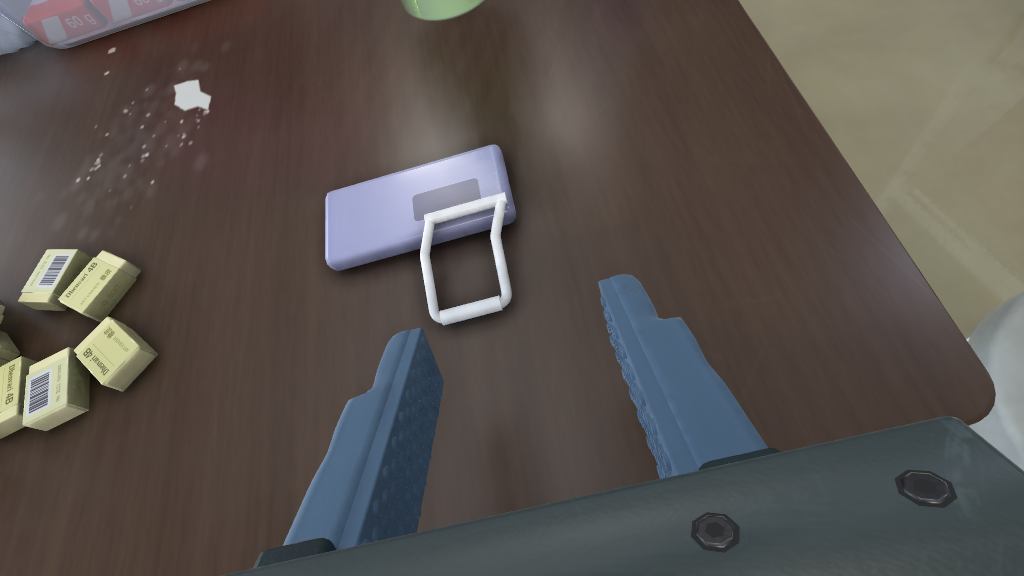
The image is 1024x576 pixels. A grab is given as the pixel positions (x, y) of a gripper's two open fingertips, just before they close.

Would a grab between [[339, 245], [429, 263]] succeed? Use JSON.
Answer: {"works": false, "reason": "too_narrow"}

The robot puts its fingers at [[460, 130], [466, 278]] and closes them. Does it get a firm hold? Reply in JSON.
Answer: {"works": true}

